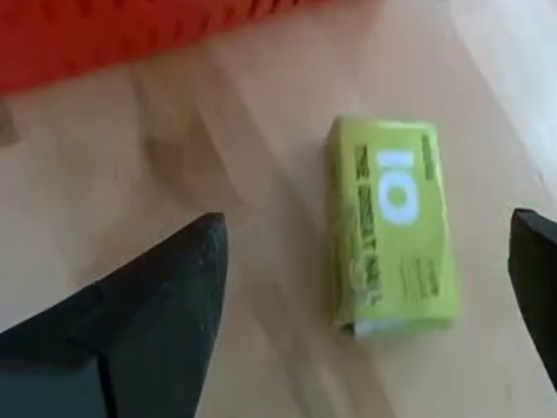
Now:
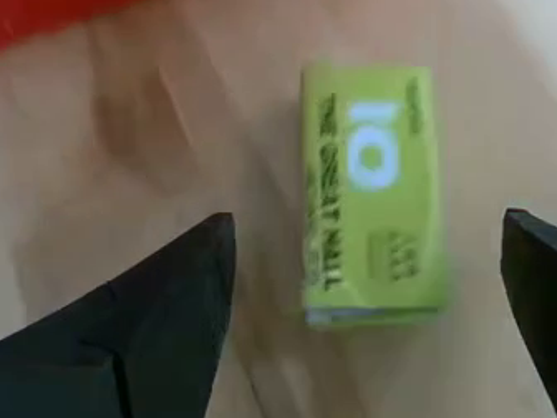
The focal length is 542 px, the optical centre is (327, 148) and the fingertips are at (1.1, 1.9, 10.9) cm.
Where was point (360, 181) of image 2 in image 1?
[389, 217]
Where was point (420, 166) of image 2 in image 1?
[435, 206]
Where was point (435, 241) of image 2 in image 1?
[450, 266]
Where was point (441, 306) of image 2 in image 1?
[455, 319]
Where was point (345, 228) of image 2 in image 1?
[381, 255]
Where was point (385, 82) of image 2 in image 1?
[403, 134]
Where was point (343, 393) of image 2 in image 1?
[374, 398]
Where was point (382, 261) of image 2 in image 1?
[411, 282]
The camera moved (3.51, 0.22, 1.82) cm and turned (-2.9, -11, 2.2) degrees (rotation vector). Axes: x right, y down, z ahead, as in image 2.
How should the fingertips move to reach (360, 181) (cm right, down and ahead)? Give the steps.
In image 1: (389, 217)
Lens distortion: small
With the camera's turn undone = (389, 217) rotated by (2.9, 11, -2.2) degrees = (500, 187)
Parallax in x = 500 − 360 = 140 px
Pixels from centre = 500 − 327 = 173 px
Depth = (focal length × move right − pixels from centre × move ahead) ÷ parallax = (542 × 3.51 − 173 × 1.82) ÷ 140 = (1902.42 − 314.86) ÷ 140 = 1587.56 ÷ 140 = 11.3 cm
Right of the camera = (x − centre x) × depth ÷ focal length = (360 − 327) × 11.3 ÷ 542 = 0.7 cm
Down from the camera = (y − centre y) × depth ÷ focal length = (181 − 148) × 11.3 ÷ 542 = 0.7 cm
Offset = (right, down, depth) − fingertips = (0.7, 0.7, 11.3) − (1.1, 1.9, 10.9) = (-0.4, -1.2, 0.4) cm
Would closing now pinch that exact spot? maybe
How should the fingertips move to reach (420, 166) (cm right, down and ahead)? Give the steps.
In image 1: (435, 206)
Lens distortion: small
With the camera's turn undone = (435, 206) rotated by (2.9, 11, -2.2) degrees = (550, 174)
Parallax in x = 550 − 420 = 130 px
Pixels from centre = 550 − 327 = 223 px
Depth = (focal length × move right − pixels from centre × move ahead) ÷ parallax = (542 × 3.51 − 223 × 1.82) ÷ 130 = (1902.42 − 405.86) ÷ 130 = 1496.56 ÷ 130 = 11.5 cm
Right of the camera = (x − centre x) × depth ÷ focal length = (420 − 327) × 11.5 ÷ 542 = 2.0 cm
Down from the camera = (y − centre y) × depth ÷ focal length = (166 − 148) × 11.5 ÷ 542 = 0.4 cm
Offset = (right, down, depth) − fingertips = (2.0, 0.4, 11.5) − (1.1, 1.9, 10.9) = (0.9, -1.5, 0.6) cm
Would closing now pinch that exact spot? maybe
